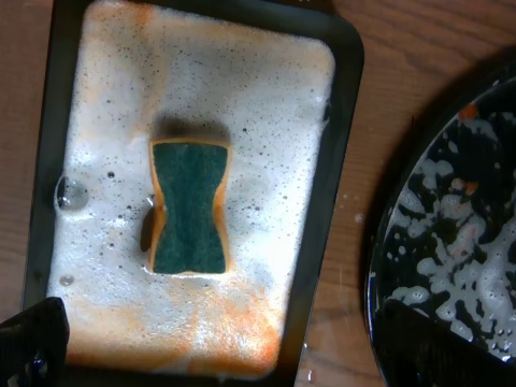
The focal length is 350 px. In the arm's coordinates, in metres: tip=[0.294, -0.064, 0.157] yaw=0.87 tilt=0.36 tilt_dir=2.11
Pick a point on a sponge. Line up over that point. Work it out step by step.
Sponge: at (188, 206)
Going straight down, the gripper lands at: (195, 222)
Error right in the image ≈ -0.004 m
Error up in the image ≈ 0.010 m
Image right, in the arm's axes = (cos(yaw), sin(yaw)) = (cos(0.87), sin(0.87)) = (0.645, 0.764)
Image up, in the arm's axes = (-sin(yaw), cos(yaw)) = (-0.764, 0.645)
Move = error right × image right + error up × image up = -0.004 × (0.645, 0.764) + 0.010 × (-0.764, 0.645) = (-0.010, 0.003) m
New position = tip + move = (0.294, -0.064) + (-0.010, 0.003) = (0.284, -0.061) m
Distance to move = √((-0.010)² + 0.003²) = 0.010 m
Lined up already (within 0.02 m)? 0.010 < 0.02, so yes
